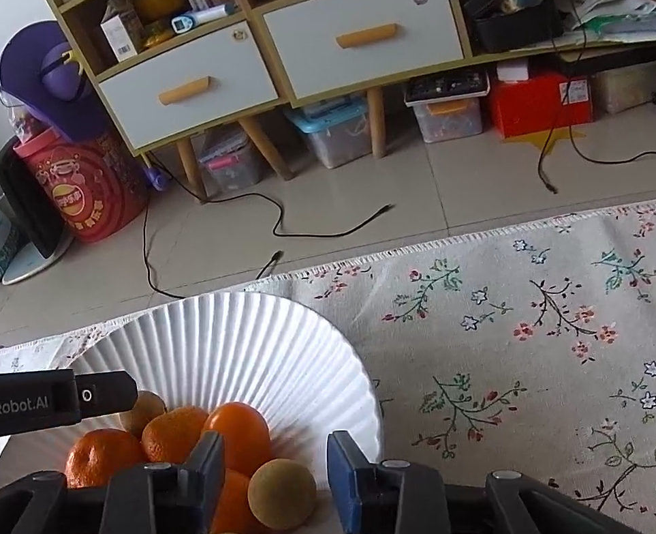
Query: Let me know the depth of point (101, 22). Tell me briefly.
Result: Looks like 93.2 cm.
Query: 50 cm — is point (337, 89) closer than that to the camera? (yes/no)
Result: No.
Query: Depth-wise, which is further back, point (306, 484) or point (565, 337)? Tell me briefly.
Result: Point (565, 337), it's more distant.
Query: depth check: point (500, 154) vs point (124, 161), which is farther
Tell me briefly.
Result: Probably point (124, 161).
